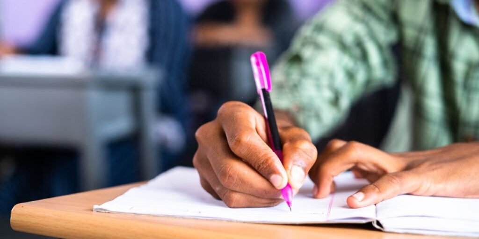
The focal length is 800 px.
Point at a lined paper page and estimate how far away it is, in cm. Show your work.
Position in the image: (202, 205)
Edges: (95, 205), (375, 209)
Size in the image = sqrt((375 - 95)^2 + (209 - 205)^2) = 280 px
True size: about 22.6 cm
Distance = focal length * true size / size in the image = 800 * 22.6 / 280 = 64.6 cm
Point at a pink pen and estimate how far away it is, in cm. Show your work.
Position in the image: (269, 112)
Edges: (256, 53), (291, 209)
Size in the image = sqrt((291 - 256)^2 + (209 - 53)^2) = 160 px
True size: about 13.2 cm
Distance = focal length * true size / size in the image = 800 * 13.2 / 160 = 66.0 cm
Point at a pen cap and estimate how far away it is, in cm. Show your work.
Position in the image: (261, 72)
Edges: (257, 52), (266, 90)
Size in the image = sqrt((266 - 257)^2 + (90 - 52)^2) = 39 px
True size: about 3.2 cm
Distance = focal length * true size / size in the image = 800 * 3.2 / 39 = 65.6 cm
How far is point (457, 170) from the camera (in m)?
0.647
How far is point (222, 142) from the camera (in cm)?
64.9
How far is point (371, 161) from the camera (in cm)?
67.6
